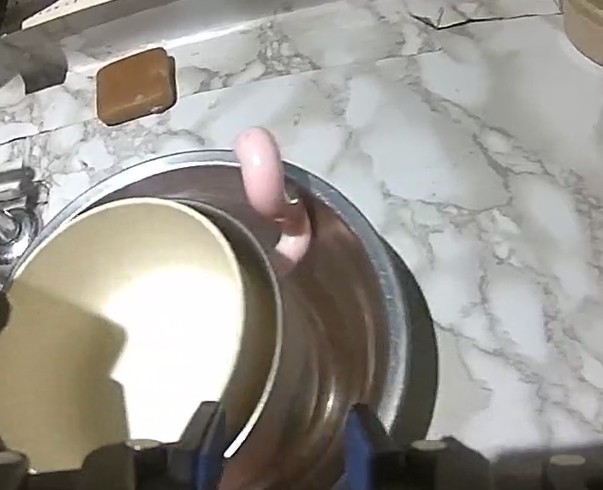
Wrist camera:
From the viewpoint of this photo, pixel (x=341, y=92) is 38cm away.
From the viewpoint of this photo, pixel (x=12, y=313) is 21cm away.
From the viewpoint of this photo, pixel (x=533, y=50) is 37cm away.
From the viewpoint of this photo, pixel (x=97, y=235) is 21cm away.
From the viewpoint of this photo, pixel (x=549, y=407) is 27cm away.
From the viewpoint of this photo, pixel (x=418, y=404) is 28cm away.
